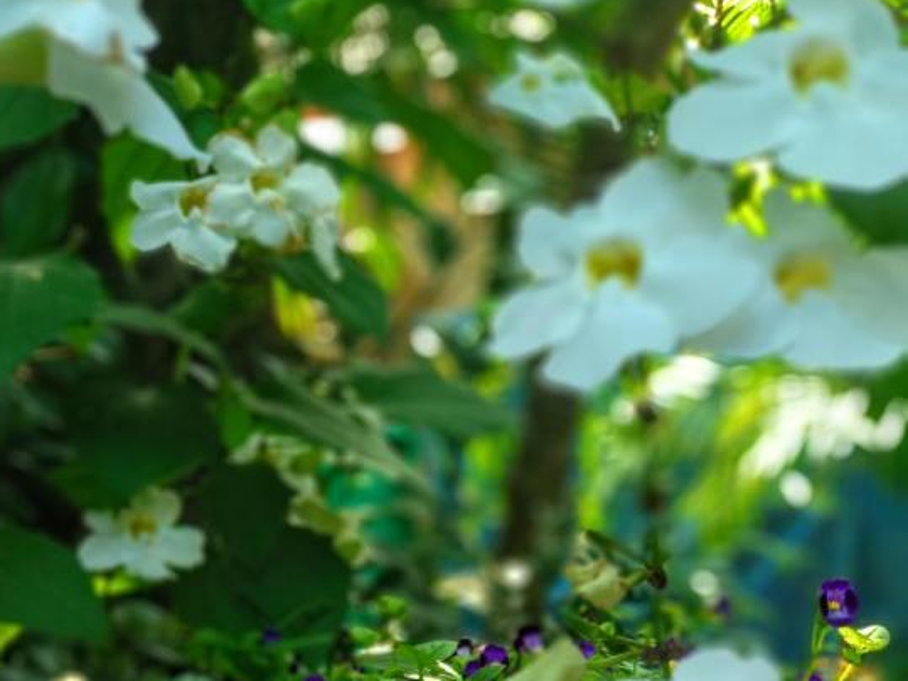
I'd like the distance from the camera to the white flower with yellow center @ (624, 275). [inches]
About 28.7 in.
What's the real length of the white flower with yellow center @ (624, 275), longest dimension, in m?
My estimate is 0.075 m.
